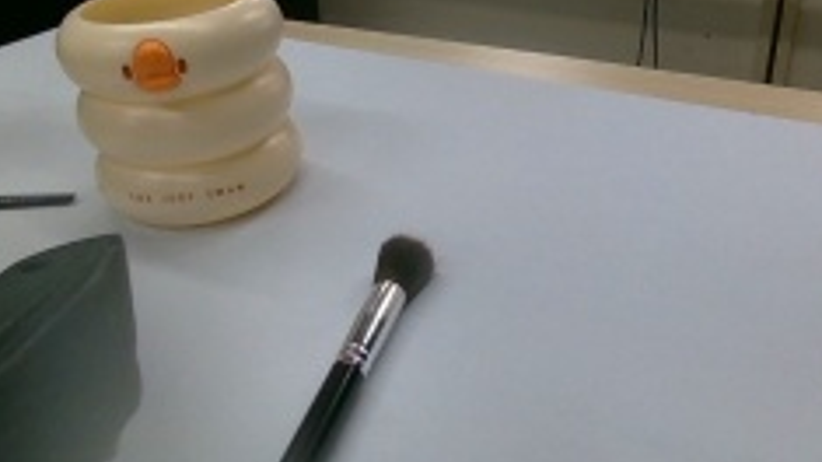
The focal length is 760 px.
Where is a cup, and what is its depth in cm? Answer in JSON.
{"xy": [180, 96], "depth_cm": 32.4}
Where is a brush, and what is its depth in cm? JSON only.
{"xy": [341, 383], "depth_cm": 25.4}
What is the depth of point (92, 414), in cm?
7.5
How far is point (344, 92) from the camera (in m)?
0.51
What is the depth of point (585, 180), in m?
0.38
